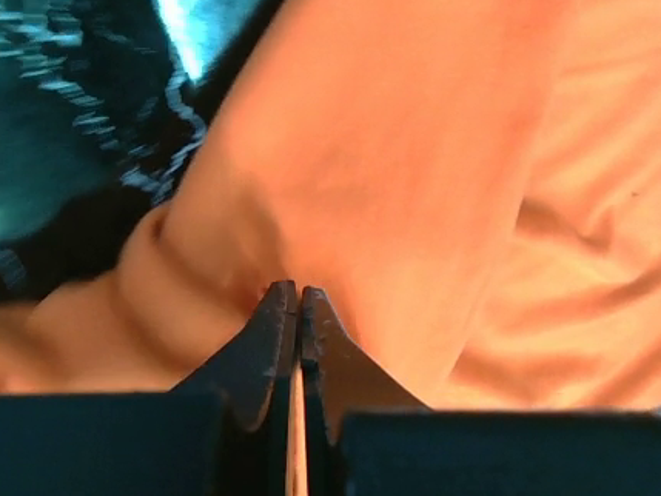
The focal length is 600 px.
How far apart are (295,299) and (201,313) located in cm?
2.4

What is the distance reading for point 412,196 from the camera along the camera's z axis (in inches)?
6.59

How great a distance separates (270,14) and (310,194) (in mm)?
46

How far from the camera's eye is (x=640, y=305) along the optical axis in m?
0.27

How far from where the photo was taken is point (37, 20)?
11.6cm

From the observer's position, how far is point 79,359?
0.14 m

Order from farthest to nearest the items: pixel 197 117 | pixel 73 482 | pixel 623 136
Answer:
pixel 623 136 → pixel 197 117 → pixel 73 482

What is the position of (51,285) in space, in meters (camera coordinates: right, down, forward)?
(-0.072, 0.010, 0.152)

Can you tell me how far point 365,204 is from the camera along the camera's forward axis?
0.536 ft

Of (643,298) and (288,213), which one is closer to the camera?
(288,213)

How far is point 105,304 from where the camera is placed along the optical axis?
0.14m

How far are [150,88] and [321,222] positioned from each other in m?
0.06

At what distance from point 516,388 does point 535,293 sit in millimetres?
49

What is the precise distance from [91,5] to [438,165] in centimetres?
9.6

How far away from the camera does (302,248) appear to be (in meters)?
0.16

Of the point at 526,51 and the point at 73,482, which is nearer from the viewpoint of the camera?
the point at 73,482

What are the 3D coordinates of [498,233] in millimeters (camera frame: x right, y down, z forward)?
(50, -4, 181)

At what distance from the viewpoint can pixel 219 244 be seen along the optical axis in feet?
0.48

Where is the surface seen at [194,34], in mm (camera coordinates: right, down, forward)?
(-30, -47, 130)

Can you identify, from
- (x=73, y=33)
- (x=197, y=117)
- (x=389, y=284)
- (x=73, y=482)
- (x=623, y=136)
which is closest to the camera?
(x=73, y=482)

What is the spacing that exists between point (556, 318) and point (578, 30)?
0.13 meters

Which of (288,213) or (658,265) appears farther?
(658,265)

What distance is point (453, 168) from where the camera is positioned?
0.17m
